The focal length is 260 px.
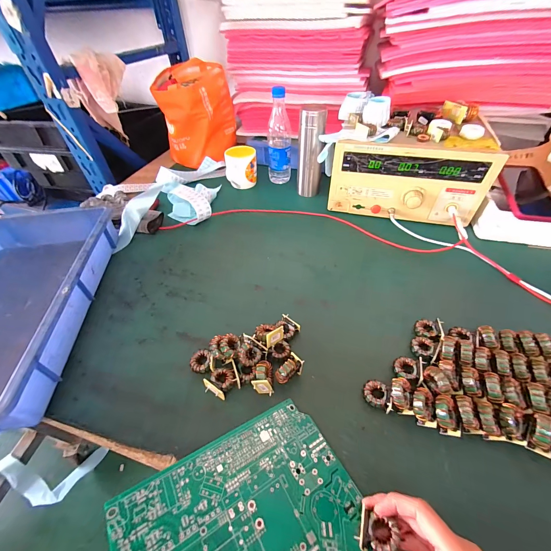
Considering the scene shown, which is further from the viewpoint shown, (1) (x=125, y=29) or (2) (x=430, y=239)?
(1) (x=125, y=29)

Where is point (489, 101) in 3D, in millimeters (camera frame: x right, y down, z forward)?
(519, -422, 641)

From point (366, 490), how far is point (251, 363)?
19.3cm

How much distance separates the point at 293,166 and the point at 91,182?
0.597 metres

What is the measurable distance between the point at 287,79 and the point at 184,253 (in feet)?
2.045

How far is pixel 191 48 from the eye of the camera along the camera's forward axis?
1.024m

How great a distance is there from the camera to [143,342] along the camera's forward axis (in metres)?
0.425

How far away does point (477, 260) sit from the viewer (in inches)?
20.02

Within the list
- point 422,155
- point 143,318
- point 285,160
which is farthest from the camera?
point 285,160

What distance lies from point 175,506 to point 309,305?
1.040 feet

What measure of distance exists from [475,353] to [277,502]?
12.57 inches

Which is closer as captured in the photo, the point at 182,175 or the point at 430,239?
the point at 430,239

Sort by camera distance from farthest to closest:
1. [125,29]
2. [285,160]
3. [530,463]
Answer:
[125,29] → [285,160] → [530,463]

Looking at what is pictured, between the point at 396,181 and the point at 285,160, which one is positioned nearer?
the point at 396,181

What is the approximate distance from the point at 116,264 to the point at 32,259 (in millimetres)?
156

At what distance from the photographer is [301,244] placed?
0.582 metres

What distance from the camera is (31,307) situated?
0.479m

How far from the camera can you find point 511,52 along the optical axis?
566 millimetres

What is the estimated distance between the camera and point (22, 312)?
468 millimetres

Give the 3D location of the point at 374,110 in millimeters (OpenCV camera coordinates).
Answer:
(215, -360, 575)

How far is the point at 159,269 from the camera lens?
53.7 cm

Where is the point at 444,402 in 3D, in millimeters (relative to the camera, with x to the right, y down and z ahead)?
(209, 157, 327)

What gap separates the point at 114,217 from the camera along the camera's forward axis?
593 mm
